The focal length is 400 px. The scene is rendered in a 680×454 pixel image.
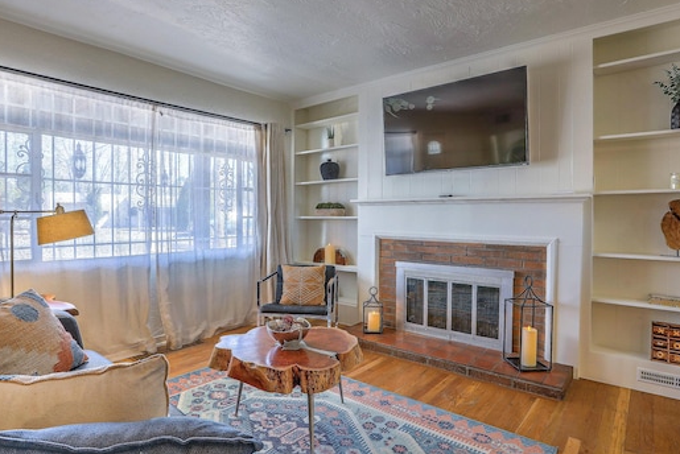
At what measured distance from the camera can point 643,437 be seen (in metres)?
2.23

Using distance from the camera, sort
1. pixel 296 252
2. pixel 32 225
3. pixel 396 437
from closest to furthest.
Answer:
pixel 396 437, pixel 32 225, pixel 296 252

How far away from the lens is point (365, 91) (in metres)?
4.04

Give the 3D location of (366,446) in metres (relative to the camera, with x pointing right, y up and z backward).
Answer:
(0.13, -1.12, -2.06)

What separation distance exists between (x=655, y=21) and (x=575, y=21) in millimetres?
462

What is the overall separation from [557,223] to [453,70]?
156 cm

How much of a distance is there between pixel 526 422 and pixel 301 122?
370cm

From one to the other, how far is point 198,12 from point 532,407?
10.8ft

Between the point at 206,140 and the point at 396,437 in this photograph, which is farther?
the point at 206,140

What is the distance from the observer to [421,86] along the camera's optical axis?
3682 mm

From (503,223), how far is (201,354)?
273 cm

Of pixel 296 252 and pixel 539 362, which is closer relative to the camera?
pixel 539 362

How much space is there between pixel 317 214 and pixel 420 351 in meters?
1.93

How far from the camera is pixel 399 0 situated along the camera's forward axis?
245 centimetres

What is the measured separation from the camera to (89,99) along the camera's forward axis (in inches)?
116

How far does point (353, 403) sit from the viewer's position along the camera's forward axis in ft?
8.27

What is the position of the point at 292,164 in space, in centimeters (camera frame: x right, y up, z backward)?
(-57, 74, -463)

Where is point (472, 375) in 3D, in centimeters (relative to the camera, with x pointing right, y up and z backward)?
(95, -108, -296)

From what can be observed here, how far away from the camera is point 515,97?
3.05m

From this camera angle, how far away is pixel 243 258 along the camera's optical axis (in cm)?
414

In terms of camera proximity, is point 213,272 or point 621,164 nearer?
point 621,164

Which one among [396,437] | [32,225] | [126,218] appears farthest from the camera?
[126,218]

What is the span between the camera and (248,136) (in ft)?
13.6
